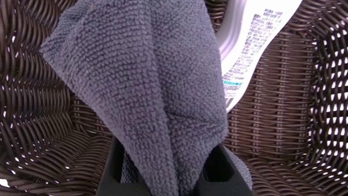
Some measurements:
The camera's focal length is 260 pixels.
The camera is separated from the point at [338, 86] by 26.0 centimeters.
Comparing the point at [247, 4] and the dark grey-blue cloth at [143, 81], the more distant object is the point at [247, 4].
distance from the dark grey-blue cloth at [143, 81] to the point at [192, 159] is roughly 2.8 centimeters
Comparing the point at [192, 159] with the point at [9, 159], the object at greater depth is the point at [9, 159].
